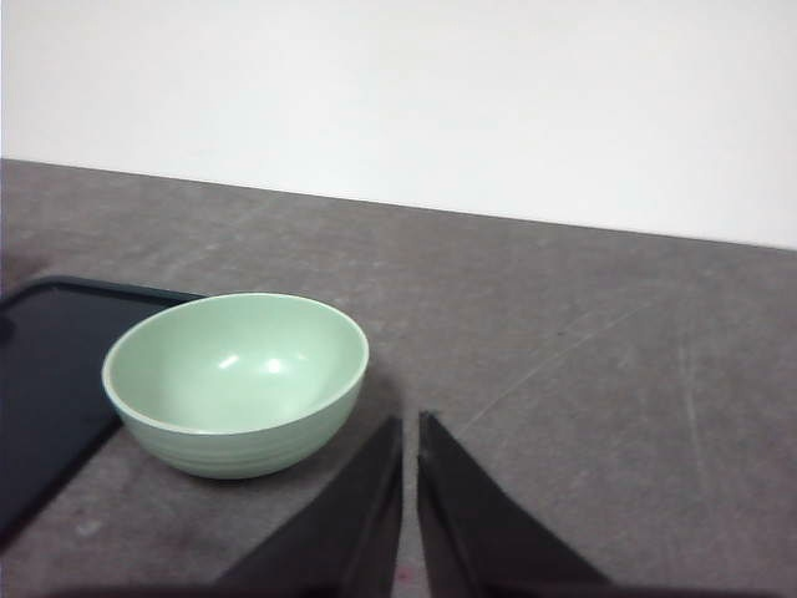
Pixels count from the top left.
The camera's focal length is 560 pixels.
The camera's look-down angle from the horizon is 28 degrees.
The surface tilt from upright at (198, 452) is 10 degrees.
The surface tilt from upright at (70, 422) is 87 degrees.
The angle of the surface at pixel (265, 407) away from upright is 87 degrees.
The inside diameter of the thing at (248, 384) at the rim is 133 mm.
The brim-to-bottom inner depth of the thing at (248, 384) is 55 mm.
